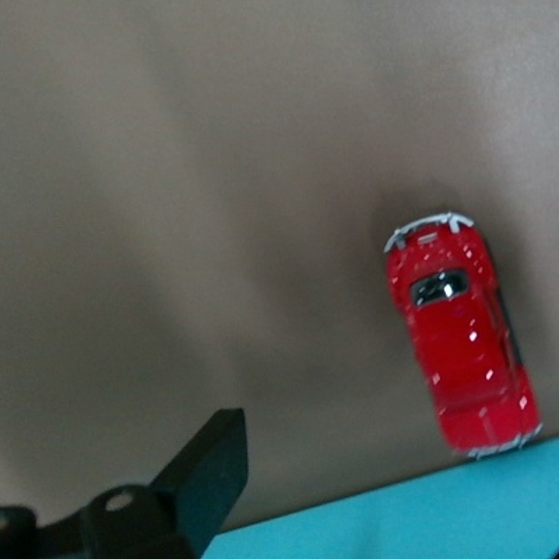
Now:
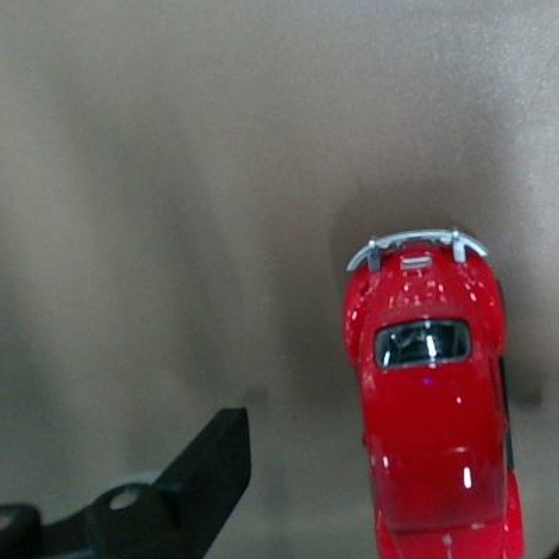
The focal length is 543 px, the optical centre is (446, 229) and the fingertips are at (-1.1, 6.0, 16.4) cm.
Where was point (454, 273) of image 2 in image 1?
[453, 241]
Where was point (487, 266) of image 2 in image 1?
[474, 232]
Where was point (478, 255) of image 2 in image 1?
[467, 226]
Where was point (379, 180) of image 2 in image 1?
[394, 189]
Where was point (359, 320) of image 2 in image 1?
[398, 282]
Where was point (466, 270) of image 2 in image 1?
[460, 237]
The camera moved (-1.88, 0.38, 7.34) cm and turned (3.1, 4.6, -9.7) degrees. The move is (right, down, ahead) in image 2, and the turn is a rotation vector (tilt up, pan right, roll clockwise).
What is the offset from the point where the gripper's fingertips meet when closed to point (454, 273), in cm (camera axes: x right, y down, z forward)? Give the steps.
Match in image 1: (453, 241)
Lens distortion: small
Corrected for the turn = (453, 241) rotated by (-3.1, -4.6, 9.7) degrees = (405, 268)
Shift in x = 405 - 454 = -49 px
Pixels from centre = 405 - 446 = -41 px
Depth = (focal length × move right - pixels from centre × move ahead) / shift = (543 × (-1.88) - (-41) × 7.34) / (-49) = (-1020.84 - (-300.94)) / (-49) = -719.9 / (-49) = 14.7 cm
Right of the camera = (x - centre x) × depth / focal length = (454 - 446) × 14.7 / 543 = 0.2 cm
Down from the camera = (y - centre y) × depth / focal length = (273 - 229) × 14.7 / 543 = 1.2 cm
Offset = (right, down, depth) - fingertips = (0.2, 1.2, 14.7) - (-1.1, 6.0, 16.4) = (1.3, -4.8, -1.7) cm
Would closing now pinch that exact spot? no
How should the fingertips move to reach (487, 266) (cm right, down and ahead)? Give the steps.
Match in image 1: (474, 232)
Lens distortion: small
Corrected for the turn = (474, 232) rotated by (-3.1, -4.6, 9.7) degrees = (427, 262)
Shift in x = 427 - 487 = -60 px
Pixels from centre = 427 - 446 = -19 px
Depth = (focal length × move right - pixels from centre × move ahead) / shift = (543 × (-1.88) - (-19) × 7.34) / (-60) = (-1020.84 - (-139.46)) / (-60) = -881.38 / (-60) = 14.7 cm
Right of the camera = (x - centre x) × depth / focal length = (487 - 446) × 14.7 / 543 = 1.1 cm
Down from the camera = (y - centre y) × depth / focal length = (266 - 229) × 14.7 / 543 = 1.0 cm
Offset = (right, down, depth) - fingertips = (1.1, 1.0, 14.7) - (-1.1, 6.0, 16.4) = (2.2, -5.0, -1.7) cm
Would closing now pinch that exact spot? no
